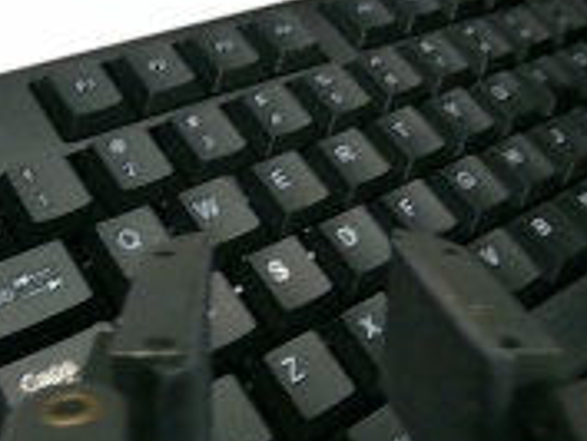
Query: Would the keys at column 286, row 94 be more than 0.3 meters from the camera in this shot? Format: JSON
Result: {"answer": false}
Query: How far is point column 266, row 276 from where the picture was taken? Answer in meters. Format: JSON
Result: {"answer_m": 0.142}
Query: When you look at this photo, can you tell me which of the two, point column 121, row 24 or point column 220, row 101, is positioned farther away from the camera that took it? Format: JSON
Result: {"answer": "point column 121, row 24"}
